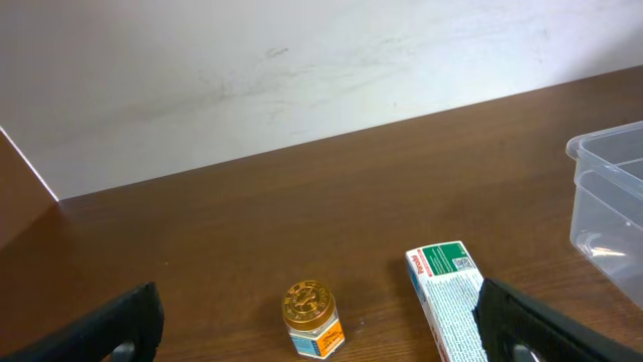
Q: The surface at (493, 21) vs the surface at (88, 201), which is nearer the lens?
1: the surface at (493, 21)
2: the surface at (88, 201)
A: 1
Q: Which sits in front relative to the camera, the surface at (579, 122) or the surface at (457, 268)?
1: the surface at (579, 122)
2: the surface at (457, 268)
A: 2
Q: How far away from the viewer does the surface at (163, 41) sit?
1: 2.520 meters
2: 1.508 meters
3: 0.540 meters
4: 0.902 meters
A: 3
